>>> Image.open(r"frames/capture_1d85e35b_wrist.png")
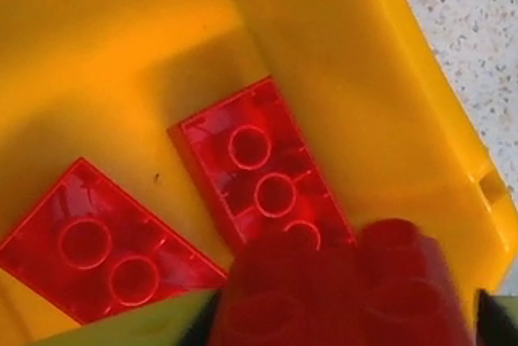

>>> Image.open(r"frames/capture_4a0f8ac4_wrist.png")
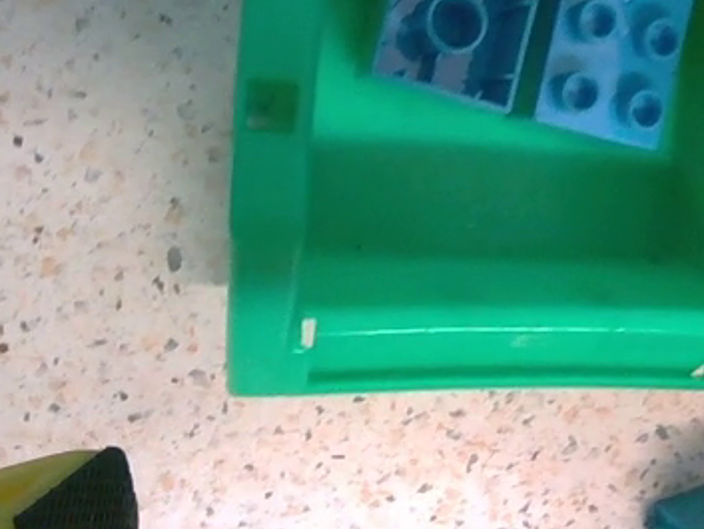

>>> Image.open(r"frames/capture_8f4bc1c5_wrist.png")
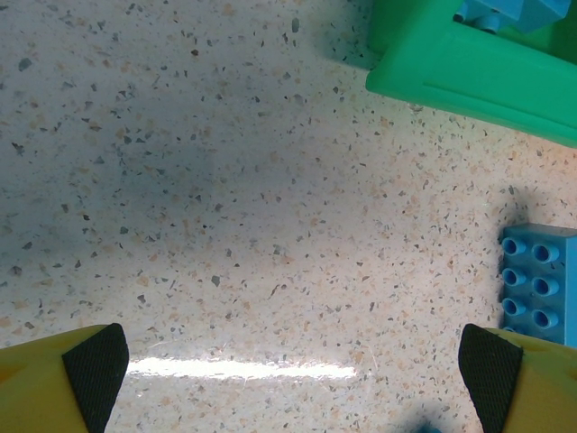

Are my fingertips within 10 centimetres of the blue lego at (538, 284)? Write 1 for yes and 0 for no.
0
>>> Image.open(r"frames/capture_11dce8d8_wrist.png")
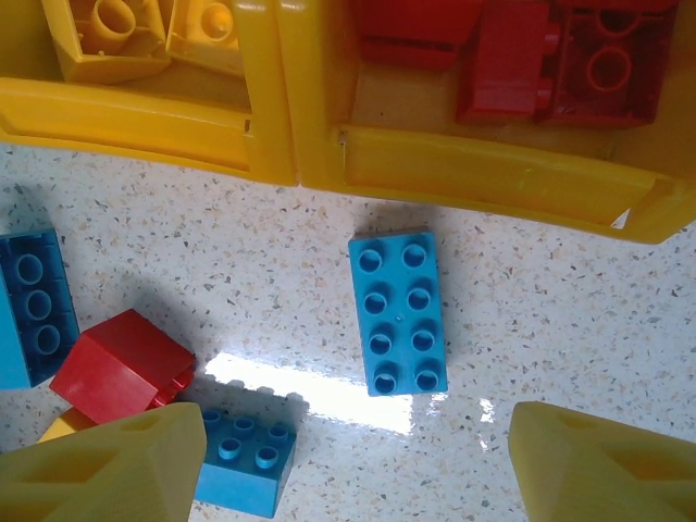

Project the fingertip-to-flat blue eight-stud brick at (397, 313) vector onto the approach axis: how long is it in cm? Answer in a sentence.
Projected onto the approach axis, the distance from the fingertips to the flat blue eight-stud brick at (397, 313) comes to 6.9 centimetres.
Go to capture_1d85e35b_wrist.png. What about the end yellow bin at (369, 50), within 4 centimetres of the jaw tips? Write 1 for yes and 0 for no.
0
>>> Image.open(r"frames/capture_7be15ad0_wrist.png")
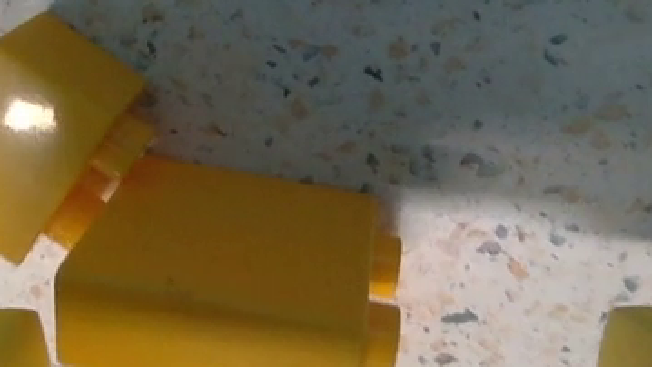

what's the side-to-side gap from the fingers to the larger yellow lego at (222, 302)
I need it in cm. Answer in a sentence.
The sideways correction needed to align the end effector with the larger yellow lego at (222, 302) is 1.2 centimetres to the left.
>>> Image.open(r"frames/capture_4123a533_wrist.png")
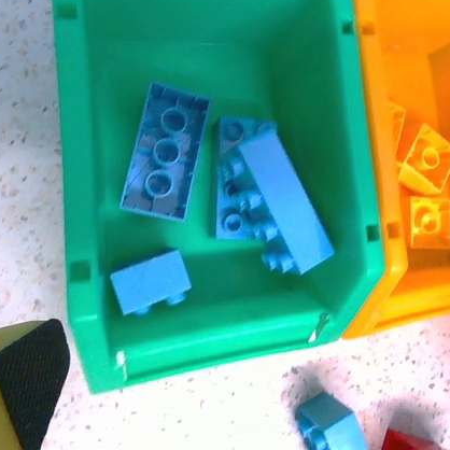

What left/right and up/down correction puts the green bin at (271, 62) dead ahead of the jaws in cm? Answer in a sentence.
The in-plane displacement between the gripper axis and the green bin at (271, 62) amounts to 0.2 centimetres to the right and 2.8 centimetres up.
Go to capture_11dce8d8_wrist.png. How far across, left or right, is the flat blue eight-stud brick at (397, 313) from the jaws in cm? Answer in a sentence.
In the left-right direction, the flat blue eight-stud brick at (397, 313) is displaced from the claw by 1.6 centimetres to the right.
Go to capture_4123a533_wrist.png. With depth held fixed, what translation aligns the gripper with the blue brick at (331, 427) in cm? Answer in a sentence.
For the TCP to aim directly at the blue brick at (331, 427), the required in-plane correction is 3.3 centimetres to the right and 12.8 centimetres down.
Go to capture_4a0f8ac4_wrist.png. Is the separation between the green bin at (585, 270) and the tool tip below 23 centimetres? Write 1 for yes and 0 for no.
1
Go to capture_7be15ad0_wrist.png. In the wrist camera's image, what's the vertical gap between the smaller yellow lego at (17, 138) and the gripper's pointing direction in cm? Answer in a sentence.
The vertical component of the smaller yellow lego at (17, 138)'s offset from the gripper axis, in the wrist image, is 2.1 centimetres up.
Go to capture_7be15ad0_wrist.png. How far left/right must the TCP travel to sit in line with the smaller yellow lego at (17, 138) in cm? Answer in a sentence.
The TCP must translate sideways to align with the smaller yellow lego at (17, 138), by 4.2 centimetres to the left.
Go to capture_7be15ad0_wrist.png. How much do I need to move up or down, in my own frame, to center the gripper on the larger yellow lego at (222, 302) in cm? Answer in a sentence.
From the hand camera's perspective, the larger yellow lego at (222, 302) is offset from the gripper centerline by 0.9 centimetres up.
